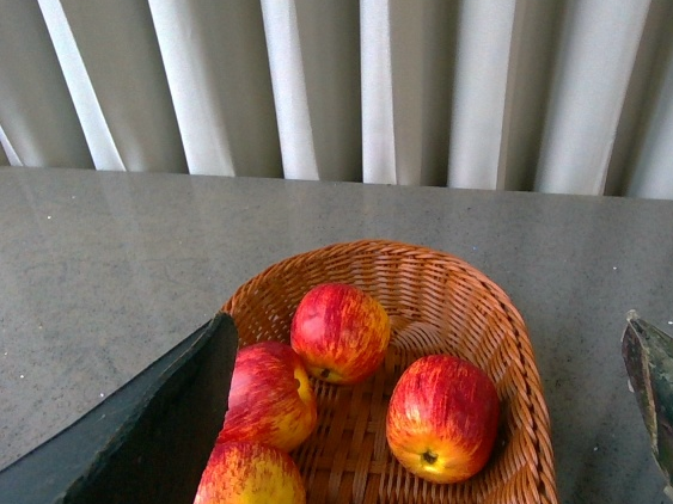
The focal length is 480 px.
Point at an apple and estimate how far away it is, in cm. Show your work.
Pixel: (442, 420)
Opposite edges: (423, 477), (462, 359)
Size in the image = √((462 - 423)² + (477 - 359)²) = 124 px
Actual size ≈ 7.4 cm
Depth = focal length × actual size / size in the image = 480 × 7.4 / 124 = 28.6 cm
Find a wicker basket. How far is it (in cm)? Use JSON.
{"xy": [442, 303], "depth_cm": 42.0}
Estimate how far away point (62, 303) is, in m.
0.48
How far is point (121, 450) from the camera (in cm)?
6.3
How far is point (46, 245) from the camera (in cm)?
57.5
